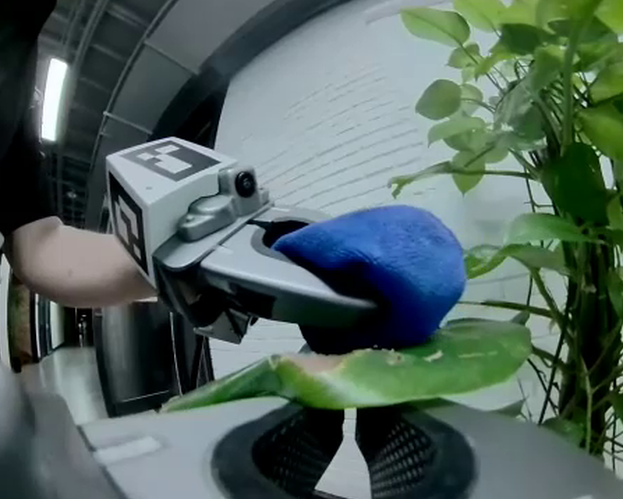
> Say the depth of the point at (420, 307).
3.3 in.
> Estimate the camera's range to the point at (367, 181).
30.2 in.
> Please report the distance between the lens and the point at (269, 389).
2.9 in.
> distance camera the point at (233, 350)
42.1 in.
